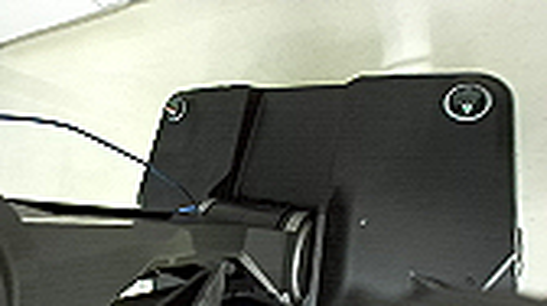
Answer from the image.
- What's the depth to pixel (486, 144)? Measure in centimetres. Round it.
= 39
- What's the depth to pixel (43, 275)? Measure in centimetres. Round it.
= 15
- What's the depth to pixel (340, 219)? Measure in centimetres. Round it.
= 43
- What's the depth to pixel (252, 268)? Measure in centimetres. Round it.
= 31
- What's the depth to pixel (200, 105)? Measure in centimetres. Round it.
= 63
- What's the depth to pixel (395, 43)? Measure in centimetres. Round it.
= 76
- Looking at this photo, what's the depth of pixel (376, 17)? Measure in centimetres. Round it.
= 79
